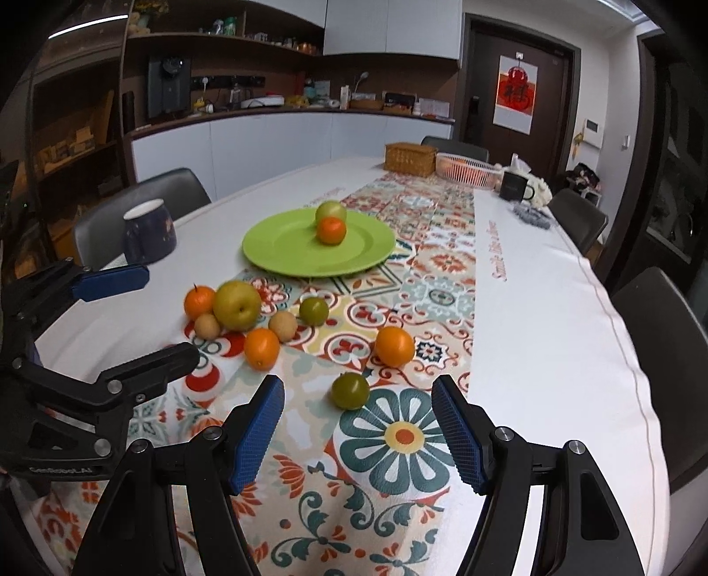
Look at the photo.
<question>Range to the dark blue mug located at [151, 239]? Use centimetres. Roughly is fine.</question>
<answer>33 cm.</answer>
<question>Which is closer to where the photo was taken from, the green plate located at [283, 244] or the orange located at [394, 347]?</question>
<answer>The orange.</answer>
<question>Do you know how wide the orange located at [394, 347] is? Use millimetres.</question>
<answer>34 mm.</answer>
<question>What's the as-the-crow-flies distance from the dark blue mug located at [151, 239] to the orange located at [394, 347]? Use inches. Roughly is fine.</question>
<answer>15 in.</answer>
